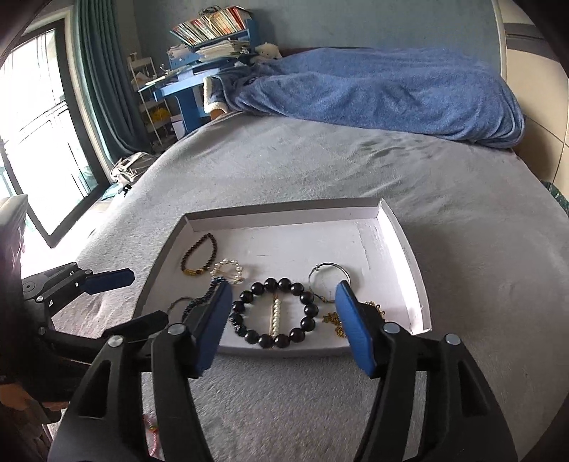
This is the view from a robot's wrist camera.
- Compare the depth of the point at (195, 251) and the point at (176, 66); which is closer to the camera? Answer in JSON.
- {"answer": "point at (195, 251)"}
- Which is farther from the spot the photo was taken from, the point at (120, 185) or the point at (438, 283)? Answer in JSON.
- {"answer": "point at (120, 185)"}
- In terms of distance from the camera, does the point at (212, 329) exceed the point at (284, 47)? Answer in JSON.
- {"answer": false}
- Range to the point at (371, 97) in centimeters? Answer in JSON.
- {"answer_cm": 62.9}
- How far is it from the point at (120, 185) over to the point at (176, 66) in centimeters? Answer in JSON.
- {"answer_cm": 106.5}
